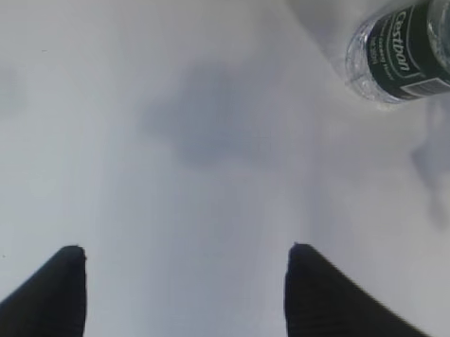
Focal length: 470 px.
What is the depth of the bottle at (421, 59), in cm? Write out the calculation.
Actual span ~ 5.2 cm
Edges: (410, 5), (429, 94)
Span in pixels = sqrt((429 - 410)**2 + (94 - 5)**2) = 91 px
Distance = focal length * actual span / span in pixels = 470 * 5.2 / 91 = 26.9 cm
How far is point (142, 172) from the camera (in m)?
0.28
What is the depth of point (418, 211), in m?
0.32
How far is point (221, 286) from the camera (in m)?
0.29
